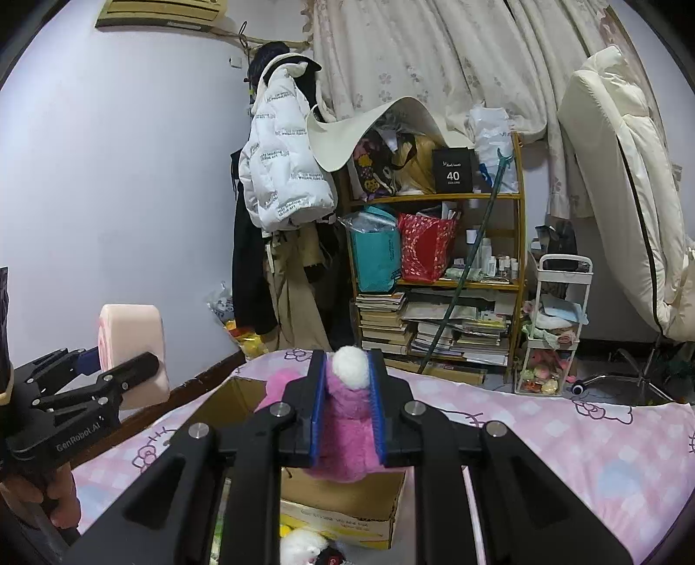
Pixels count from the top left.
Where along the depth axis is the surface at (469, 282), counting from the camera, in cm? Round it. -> roughly 90 cm
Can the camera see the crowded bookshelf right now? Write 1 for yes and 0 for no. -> 1
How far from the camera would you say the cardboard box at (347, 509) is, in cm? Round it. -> roughly 23 cm
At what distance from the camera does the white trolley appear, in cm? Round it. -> roughly 66 cm
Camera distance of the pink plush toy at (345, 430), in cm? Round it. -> roughly 10 cm
